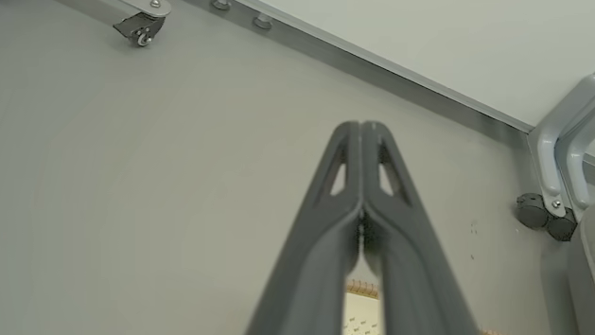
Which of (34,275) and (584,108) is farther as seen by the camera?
(584,108)

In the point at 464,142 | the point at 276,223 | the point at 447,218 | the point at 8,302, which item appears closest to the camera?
the point at 8,302

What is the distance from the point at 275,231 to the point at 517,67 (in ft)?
1.725

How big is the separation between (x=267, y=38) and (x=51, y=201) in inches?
18.90

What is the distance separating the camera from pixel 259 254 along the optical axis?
2.022 ft

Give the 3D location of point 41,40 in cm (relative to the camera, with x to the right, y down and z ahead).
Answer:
(-37.5, -18.8, 69.8)

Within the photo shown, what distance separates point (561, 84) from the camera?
0.799m

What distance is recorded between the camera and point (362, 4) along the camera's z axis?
2.518 feet

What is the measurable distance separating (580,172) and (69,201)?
2.805 feet

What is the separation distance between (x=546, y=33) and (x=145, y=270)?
0.710 m

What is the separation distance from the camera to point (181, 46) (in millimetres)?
789

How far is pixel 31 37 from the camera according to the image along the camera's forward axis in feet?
2.285

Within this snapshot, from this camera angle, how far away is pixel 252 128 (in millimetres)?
735

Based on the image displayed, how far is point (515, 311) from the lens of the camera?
2.263 feet

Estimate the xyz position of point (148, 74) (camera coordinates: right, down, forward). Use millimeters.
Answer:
(-226, -145, 728)

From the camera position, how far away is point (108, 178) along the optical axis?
609mm

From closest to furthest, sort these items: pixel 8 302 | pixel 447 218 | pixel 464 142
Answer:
1. pixel 8 302
2. pixel 447 218
3. pixel 464 142

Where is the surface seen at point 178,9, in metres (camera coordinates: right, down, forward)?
(-0.216, -0.288, 0.843)

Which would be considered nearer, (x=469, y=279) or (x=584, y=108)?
(x=469, y=279)

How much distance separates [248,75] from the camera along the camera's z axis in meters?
0.804

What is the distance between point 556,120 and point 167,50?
2.376 ft

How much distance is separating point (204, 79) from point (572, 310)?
0.701 metres

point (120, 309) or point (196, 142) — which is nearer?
point (120, 309)
